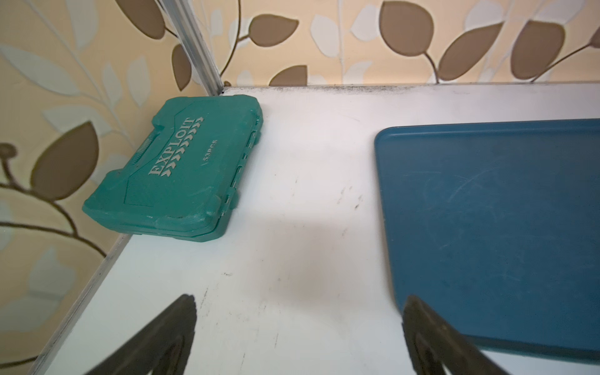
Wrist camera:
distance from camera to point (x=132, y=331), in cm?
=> About 23.3 centimetres
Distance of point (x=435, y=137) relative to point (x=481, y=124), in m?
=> About 0.067 metres
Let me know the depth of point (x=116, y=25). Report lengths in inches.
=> About 12.1 inches
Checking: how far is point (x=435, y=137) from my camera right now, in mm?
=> About 324 millimetres
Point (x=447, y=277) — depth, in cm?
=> About 21.6 centimetres
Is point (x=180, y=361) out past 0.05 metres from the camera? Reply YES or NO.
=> YES
